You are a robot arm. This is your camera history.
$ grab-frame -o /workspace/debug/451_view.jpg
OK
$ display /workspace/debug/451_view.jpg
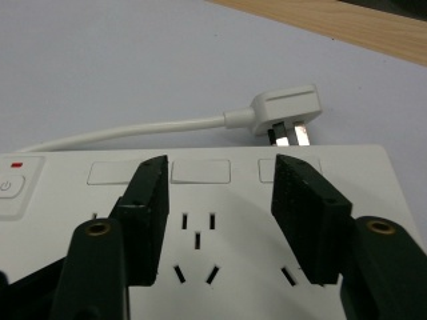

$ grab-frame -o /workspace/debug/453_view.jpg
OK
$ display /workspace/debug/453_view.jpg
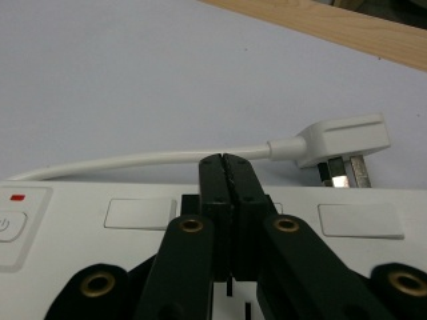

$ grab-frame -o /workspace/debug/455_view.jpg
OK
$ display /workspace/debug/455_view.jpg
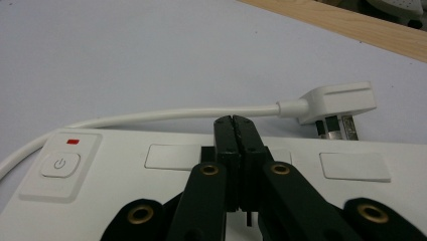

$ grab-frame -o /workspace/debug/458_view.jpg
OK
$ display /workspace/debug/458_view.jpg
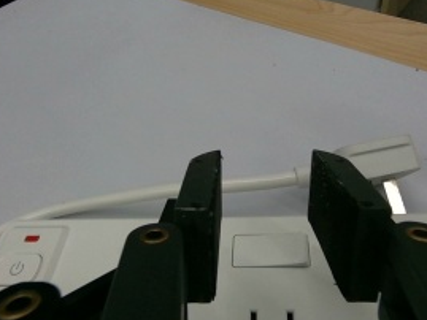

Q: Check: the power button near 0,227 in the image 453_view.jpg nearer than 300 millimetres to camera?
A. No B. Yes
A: B. Yes
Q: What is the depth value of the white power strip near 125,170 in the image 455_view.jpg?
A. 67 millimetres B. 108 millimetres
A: B. 108 millimetres
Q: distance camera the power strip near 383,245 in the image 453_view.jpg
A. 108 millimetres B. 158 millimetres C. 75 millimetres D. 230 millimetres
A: A. 108 millimetres
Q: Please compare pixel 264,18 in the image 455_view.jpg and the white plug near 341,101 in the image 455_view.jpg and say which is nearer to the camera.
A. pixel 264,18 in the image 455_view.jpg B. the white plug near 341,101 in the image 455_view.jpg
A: B. the white plug near 341,101 in the image 455_view.jpg
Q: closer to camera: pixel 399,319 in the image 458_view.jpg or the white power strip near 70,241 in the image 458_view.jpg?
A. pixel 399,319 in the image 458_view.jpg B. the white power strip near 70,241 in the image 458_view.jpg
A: A. pixel 399,319 in the image 458_view.jpg
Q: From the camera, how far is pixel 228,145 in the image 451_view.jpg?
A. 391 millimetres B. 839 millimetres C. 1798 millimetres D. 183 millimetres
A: D. 183 millimetres
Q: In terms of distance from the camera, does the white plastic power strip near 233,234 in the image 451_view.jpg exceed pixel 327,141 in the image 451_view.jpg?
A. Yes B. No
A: B. No
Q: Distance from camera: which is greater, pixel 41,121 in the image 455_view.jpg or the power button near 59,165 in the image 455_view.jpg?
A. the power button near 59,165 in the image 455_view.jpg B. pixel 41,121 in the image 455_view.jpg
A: B. pixel 41,121 in the image 455_view.jpg
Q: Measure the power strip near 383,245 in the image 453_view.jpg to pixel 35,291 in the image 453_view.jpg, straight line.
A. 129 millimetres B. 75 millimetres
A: A. 129 millimetres
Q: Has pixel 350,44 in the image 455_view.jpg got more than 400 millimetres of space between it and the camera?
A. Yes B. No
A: B. No
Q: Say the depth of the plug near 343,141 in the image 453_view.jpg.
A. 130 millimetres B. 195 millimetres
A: A. 130 millimetres
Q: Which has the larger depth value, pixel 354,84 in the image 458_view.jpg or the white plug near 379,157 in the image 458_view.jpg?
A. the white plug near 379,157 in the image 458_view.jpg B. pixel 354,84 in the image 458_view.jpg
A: B. pixel 354,84 in the image 458_view.jpg
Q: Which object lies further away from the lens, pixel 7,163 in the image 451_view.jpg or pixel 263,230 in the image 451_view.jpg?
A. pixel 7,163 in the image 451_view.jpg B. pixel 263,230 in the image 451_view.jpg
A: A. pixel 7,163 in the image 451_view.jpg
